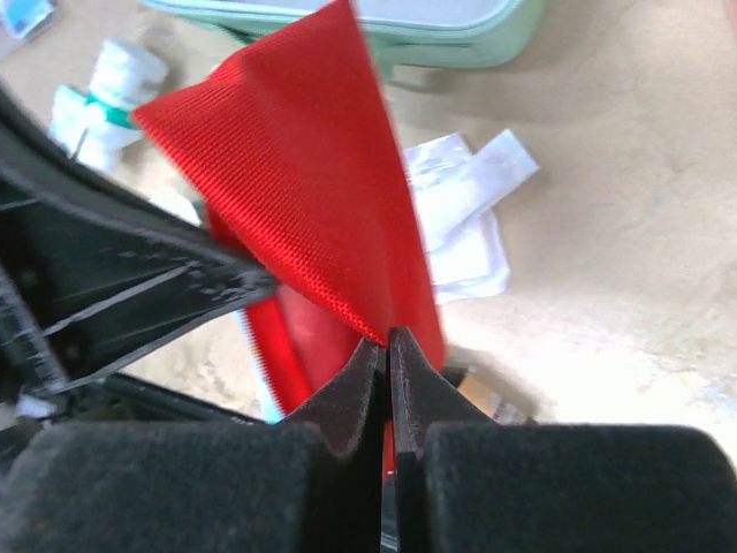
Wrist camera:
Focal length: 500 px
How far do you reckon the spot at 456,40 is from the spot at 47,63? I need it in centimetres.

39.5

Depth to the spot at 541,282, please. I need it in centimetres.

32.9

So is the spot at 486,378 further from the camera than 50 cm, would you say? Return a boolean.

False

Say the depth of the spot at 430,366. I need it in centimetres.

10.8

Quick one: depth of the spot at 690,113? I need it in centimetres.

28.0

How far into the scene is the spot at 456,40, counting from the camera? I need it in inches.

9.9

